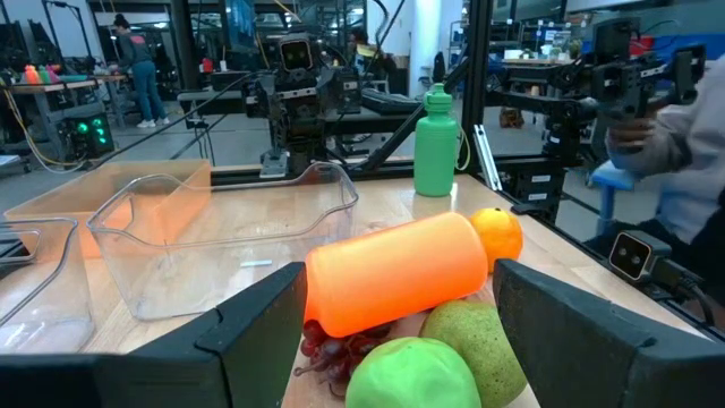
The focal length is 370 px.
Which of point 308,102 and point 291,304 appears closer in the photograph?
point 291,304

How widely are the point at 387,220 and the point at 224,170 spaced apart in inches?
16.02

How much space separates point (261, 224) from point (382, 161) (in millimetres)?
304

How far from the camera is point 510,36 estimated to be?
15.519ft

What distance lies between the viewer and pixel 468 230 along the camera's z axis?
11.67 inches

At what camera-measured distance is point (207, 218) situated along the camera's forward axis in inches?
23.40

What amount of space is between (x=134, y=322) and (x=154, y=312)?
21 millimetres

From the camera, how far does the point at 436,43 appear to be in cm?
467.6

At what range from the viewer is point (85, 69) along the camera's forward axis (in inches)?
166.41

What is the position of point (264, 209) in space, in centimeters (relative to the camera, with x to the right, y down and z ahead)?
(-17.1, 0.2, 62.2)

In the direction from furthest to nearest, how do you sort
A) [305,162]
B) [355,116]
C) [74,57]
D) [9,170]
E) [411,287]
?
[74,57] > [9,170] > [355,116] > [305,162] > [411,287]

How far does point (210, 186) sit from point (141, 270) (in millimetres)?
359

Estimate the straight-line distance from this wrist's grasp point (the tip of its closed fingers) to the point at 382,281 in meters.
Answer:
0.167

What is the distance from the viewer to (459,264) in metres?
0.286

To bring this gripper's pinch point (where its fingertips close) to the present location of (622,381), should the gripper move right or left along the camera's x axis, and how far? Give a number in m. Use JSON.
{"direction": "right", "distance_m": 0.032}

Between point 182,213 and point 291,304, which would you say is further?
point 182,213

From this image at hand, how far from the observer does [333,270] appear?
10.76 inches

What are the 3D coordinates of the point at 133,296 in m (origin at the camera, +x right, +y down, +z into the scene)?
(-0.222, 0.085, 0.348)

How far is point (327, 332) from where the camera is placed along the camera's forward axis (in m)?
0.271

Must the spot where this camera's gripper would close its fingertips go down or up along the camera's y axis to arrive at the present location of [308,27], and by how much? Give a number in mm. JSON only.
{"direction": "up", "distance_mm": 299}

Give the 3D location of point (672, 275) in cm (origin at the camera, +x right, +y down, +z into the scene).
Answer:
(31.2, 6.9, 36.8)

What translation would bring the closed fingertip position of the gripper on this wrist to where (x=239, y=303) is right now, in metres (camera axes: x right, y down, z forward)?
(-0.037, 0.001, -0.032)

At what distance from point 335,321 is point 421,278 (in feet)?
0.236

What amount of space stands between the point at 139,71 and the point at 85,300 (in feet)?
16.019

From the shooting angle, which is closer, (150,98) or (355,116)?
(355,116)

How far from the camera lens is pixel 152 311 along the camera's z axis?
1.191 feet

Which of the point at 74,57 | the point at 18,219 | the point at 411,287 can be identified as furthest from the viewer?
the point at 74,57
